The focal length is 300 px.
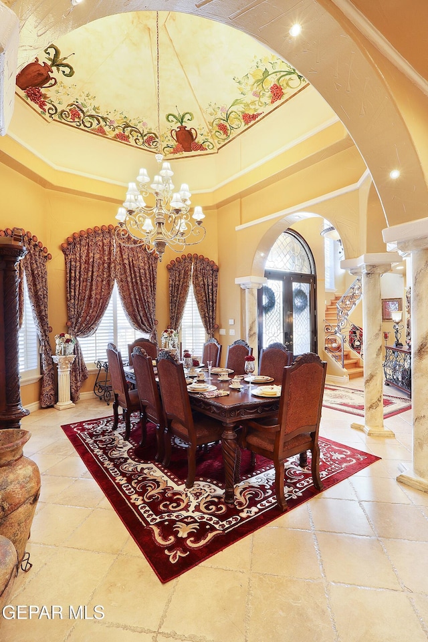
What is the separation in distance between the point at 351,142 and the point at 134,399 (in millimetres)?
4307

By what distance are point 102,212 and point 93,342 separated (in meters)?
2.48

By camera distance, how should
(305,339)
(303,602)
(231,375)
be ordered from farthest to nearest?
(305,339)
(231,375)
(303,602)

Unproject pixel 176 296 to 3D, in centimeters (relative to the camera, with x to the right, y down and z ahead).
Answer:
(-79, -52, 628)

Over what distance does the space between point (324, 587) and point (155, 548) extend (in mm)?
997

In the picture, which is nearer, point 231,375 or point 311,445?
point 311,445

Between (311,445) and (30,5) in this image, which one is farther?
(311,445)

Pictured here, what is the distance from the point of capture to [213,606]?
1.50 m

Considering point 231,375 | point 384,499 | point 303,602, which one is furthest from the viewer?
point 231,375

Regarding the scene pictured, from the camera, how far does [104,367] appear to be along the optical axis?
5.57 metres

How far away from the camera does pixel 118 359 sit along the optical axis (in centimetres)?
355

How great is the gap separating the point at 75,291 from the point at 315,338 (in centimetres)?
560

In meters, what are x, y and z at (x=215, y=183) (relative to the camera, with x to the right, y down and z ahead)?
(0.02, -2.82, 6.17)

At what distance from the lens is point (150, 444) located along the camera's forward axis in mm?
3508

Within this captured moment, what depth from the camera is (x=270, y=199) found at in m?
5.24

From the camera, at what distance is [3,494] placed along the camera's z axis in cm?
144

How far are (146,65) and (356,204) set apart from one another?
3825 millimetres

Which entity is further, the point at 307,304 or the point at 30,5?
the point at 307,304

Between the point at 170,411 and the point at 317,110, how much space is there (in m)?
4.43

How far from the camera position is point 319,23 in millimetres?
1854

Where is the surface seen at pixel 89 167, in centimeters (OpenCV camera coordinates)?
(-225, -279, 547)

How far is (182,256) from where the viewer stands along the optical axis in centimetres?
629

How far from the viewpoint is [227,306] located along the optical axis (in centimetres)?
627
